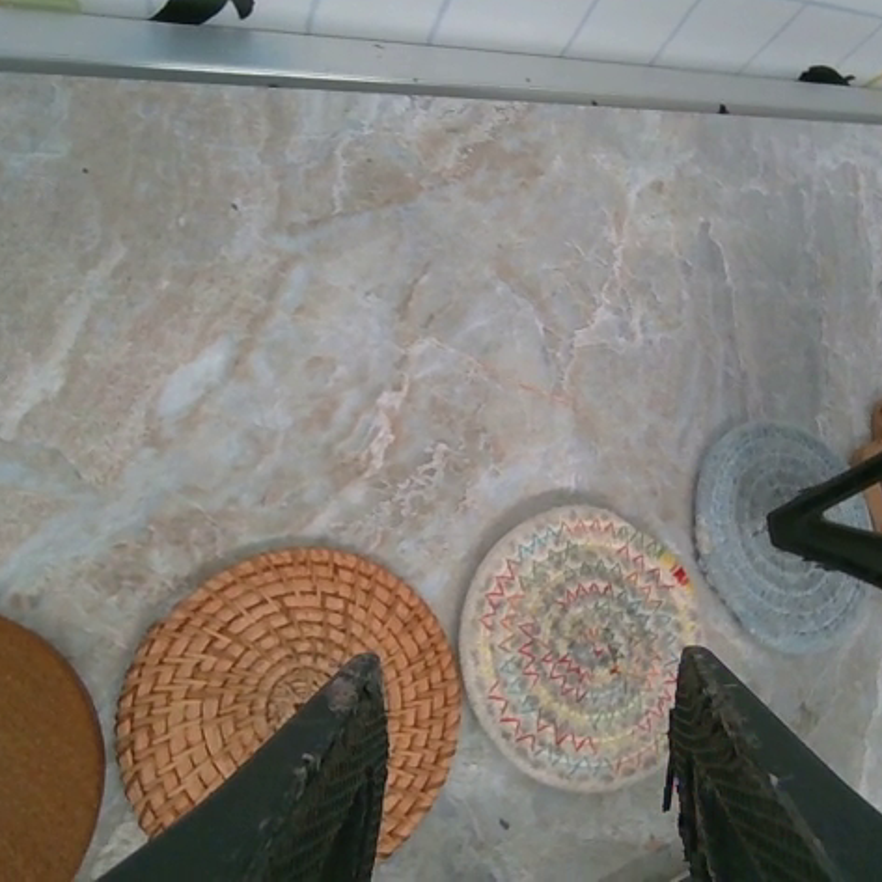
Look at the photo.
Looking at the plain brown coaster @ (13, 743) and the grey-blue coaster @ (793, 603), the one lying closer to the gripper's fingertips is the plain brown coaster.
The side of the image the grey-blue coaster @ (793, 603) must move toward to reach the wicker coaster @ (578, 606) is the left.
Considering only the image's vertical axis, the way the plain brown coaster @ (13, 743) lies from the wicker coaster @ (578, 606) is down.
